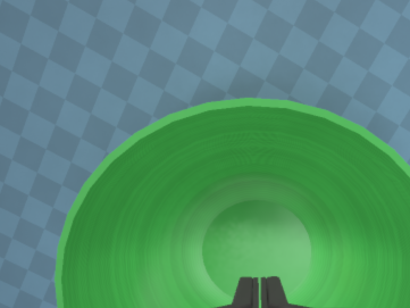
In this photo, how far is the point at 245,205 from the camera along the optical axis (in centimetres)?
18.0

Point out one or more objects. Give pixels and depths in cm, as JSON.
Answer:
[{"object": "bowl", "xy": [253, 219], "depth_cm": 17.9}]

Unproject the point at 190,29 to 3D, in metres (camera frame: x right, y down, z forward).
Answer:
(-0.004, -0.071, 0.187)

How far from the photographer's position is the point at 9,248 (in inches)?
8.68

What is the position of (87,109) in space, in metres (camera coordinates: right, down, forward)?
(-0.069, -0.025, 0.203)

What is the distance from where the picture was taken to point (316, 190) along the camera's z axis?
0.527 ft

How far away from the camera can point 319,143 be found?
13.3 centimetres

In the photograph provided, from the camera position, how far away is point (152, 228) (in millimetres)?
175

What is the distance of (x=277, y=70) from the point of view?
0.177m

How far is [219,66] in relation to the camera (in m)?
0.184

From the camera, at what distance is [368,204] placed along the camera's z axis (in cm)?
13.7
